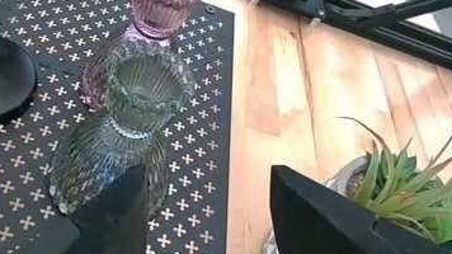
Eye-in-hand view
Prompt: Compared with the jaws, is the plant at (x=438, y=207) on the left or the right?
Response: The answer is right.

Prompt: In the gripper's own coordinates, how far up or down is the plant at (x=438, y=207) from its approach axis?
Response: Move 4 inches down.

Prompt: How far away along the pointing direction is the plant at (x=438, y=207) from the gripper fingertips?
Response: Still 6 inches.

